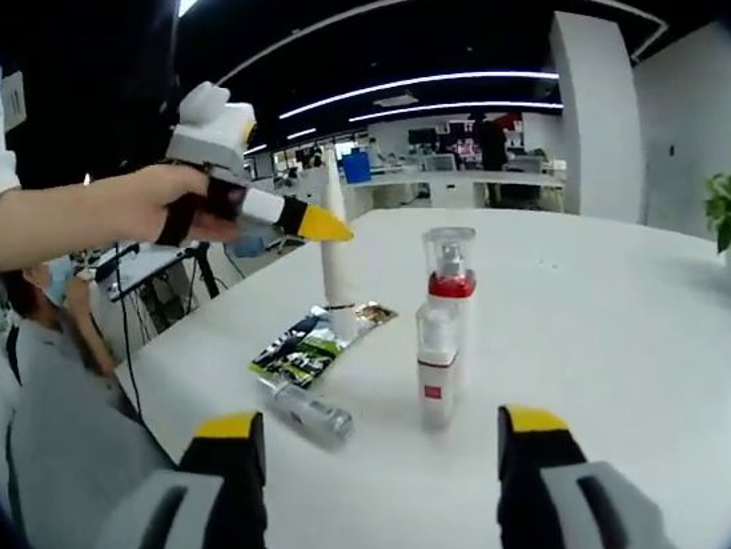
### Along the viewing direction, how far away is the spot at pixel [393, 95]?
186.5 in, roughly.

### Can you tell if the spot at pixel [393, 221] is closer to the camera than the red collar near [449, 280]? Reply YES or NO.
NO

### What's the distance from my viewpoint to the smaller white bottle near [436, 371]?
That's 7.8 in.

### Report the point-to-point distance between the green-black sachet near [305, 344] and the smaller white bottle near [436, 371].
About 9.0 in.

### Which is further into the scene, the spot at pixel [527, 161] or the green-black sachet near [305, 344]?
The more distant is the spot at pixel [527, 161].

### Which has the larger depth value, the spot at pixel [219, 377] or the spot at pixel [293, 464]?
That would be the spot at pixel [219, 377].

